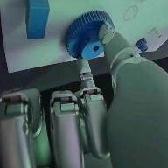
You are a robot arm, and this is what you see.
Quick one: the blue block seen at (38, 11) or the surface at (91, 24), which is farther out from the camera?
the surface at (91, 24)

Range to the surface at (12, 59)?
approx. 12.1 cm

For this image, determine the depth of the surface at (110, 15).
approx. 12.5 cm

